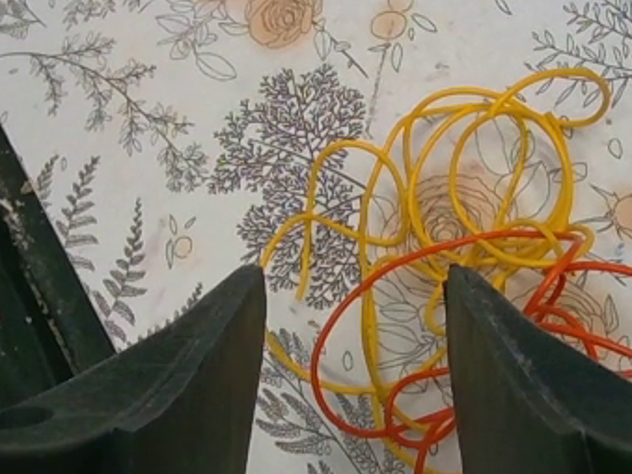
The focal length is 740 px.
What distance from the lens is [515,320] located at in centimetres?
11.1

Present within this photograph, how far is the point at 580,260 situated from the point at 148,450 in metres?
0.148

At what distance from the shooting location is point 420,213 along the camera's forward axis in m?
0.220

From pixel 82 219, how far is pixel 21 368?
2.25 inches

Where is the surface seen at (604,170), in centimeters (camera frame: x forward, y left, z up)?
(20.2, -8.2, 1.9)

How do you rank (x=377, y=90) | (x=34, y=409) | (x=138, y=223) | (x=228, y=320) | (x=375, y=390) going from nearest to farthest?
(x=34, y=409) → (x=228, y=320) → (x=375, y=390) → (x=377, y=90) → (x=138, y=223)

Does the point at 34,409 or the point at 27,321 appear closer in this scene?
the point at 34,409

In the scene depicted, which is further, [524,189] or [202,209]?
[202,209]

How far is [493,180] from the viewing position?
214mm

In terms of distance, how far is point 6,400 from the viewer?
26.9 centimetres

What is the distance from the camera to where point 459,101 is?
0.225 metres

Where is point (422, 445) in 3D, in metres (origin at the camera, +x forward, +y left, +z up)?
(0.190, -0.027, -0.053)

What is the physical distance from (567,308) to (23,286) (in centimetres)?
19.8

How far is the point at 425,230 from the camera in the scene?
0.218 m

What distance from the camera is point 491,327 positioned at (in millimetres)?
106

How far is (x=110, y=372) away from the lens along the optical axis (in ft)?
0.305

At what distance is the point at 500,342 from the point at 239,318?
1.64 inches

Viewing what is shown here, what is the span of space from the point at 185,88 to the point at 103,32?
53 mm

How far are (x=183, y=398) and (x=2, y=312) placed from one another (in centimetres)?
22.1

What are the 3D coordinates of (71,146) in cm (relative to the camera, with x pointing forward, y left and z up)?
(28.4, 9.3, 3.5)

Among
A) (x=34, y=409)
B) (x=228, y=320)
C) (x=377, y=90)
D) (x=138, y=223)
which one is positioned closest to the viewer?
(x=34, y=409)

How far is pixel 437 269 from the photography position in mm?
211

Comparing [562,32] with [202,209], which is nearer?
[562,32]
